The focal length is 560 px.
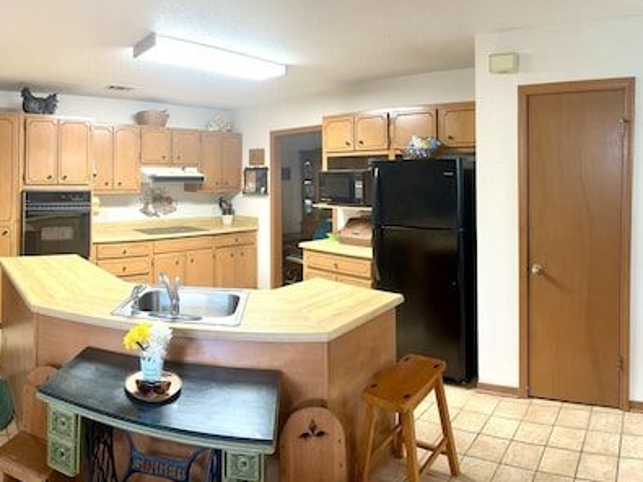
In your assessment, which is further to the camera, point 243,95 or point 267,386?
point 243,95

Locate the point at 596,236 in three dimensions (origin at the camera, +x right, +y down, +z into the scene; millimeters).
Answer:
(1553, -26, 3424)

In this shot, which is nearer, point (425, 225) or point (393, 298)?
point (393, 298)

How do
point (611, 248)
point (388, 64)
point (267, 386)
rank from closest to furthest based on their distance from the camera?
point (267, 386)
point (611, 248)
point (388, 64)

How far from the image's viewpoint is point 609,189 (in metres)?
3.38

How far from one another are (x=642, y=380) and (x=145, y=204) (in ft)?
15.1

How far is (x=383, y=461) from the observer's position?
8.91 feet

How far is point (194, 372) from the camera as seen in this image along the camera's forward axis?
6.82 ft

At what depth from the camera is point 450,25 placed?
10.8 feet

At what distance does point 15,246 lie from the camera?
4.59 m

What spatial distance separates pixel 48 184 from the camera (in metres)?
4.74

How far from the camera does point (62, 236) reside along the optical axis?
15.6ft

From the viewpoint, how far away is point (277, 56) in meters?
3.81

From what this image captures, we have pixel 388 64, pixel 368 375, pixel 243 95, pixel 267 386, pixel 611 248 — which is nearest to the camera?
pixel 267 386

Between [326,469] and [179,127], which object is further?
[179,127]

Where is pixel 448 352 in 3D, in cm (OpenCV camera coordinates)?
(82, 73, 383)

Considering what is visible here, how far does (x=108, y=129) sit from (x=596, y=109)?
4.03 m

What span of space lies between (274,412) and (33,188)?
152 inches

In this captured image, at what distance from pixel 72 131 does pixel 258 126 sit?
209 cm

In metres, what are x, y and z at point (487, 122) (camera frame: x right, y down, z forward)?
(1.00, -0.72, 3.55)

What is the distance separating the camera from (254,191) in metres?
6.26

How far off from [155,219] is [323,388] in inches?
170

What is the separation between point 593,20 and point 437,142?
1272 millimetres
